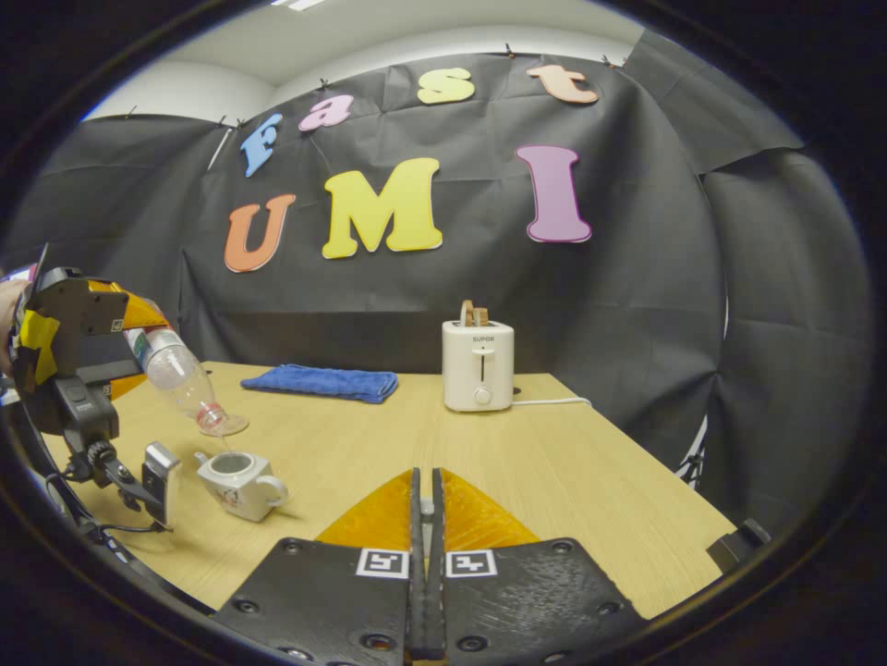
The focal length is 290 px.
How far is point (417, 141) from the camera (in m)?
0.70
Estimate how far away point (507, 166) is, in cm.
62.6
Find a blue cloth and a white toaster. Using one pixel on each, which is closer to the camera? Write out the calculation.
Blue cloth: at (356, 385), depth: about 61.3 cm
White toaster: at (479, 345), depth: about 48.9 cm
Depths: 48.9 < 61.3
Answer: white toaster
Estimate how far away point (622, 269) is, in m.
0.58
